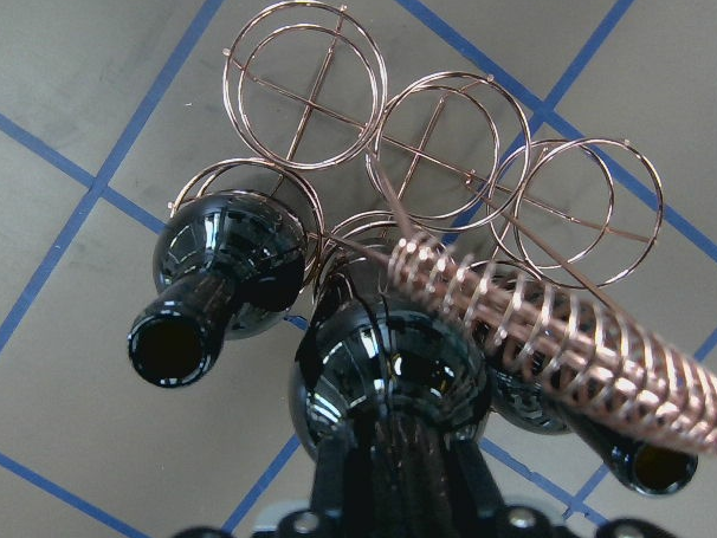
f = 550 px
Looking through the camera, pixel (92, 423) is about 18 in away.
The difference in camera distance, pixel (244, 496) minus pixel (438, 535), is 14 in.
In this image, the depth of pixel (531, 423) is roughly 11 in.
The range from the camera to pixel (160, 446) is 18 in.
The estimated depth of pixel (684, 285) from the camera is 17 in.
